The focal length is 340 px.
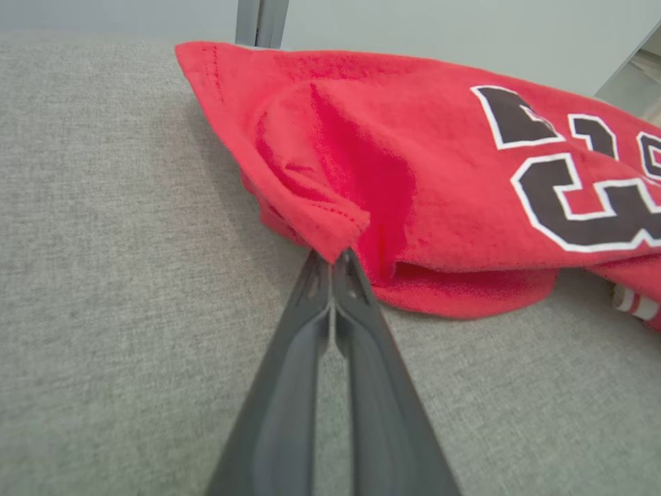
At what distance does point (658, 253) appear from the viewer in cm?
13.8

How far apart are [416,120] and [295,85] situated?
0.058m

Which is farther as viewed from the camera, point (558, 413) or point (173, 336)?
point (558, 413)

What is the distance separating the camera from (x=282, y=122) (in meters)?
0.133

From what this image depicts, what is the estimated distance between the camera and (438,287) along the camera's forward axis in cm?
13.8

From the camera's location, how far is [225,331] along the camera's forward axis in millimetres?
109

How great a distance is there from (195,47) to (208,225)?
0.091 metres

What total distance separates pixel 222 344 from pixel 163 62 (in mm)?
189

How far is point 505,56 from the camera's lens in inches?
29.33

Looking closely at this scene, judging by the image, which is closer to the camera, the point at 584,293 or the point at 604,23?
the point at 584,293

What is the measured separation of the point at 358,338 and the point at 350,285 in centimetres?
1.9

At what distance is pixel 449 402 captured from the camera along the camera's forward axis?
0.118m

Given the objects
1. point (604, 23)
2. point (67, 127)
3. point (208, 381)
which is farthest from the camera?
point (604, 23)

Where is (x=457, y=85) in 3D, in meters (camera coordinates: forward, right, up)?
(0.163, 0.063, 0.080)

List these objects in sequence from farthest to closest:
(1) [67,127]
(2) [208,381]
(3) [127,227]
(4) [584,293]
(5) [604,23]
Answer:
(5) [604,23], (4) [584,293], (1) [67,127], (3) [127,227], (2) [208,381]

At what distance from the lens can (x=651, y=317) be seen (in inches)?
6.26

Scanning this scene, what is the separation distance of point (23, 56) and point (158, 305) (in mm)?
181

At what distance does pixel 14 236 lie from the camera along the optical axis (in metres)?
0.106

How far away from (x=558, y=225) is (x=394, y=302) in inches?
2.71

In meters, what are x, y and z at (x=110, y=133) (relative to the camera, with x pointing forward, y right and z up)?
(0.146, -0.099, 0.052)

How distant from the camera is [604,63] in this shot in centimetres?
88.7

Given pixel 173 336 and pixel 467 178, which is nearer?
pixel 173 336

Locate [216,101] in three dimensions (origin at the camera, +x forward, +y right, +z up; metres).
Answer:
(0.134, -0.047, 0.060)
